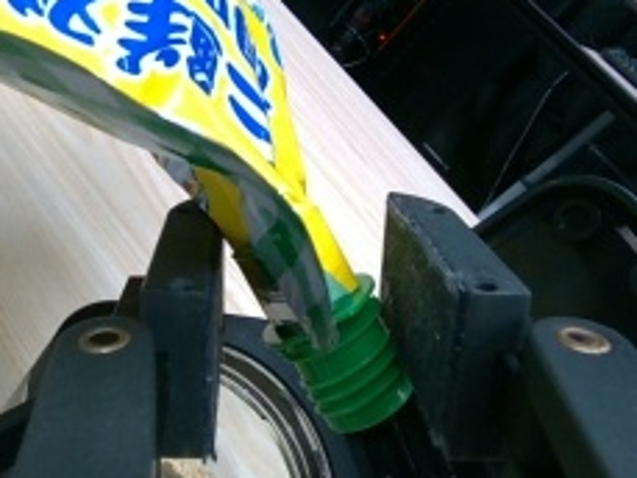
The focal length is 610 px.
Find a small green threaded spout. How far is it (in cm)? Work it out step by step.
Pixel: (357, 382)
Edge pixels: (310, 390), (388, 337)
Apparent size = √((388 − 310)² + (390 − 337)²) = 94 px
True size ≈ 1.5 cm
Depth = focal length × true size ÷ apparent size = 610 × 1.5 ÷ 94 = 9.7 cm
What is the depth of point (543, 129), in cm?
180.9
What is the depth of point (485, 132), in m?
1.968
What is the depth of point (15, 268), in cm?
22.8
